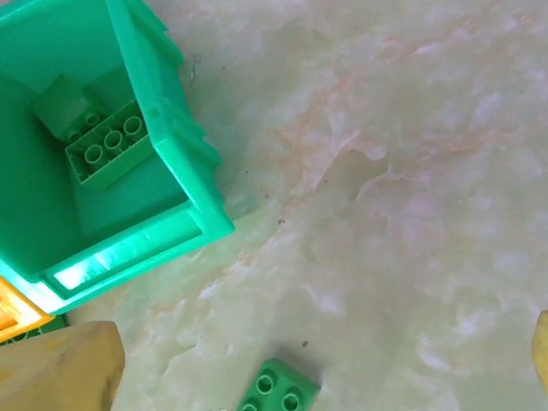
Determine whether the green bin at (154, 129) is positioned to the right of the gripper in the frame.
no
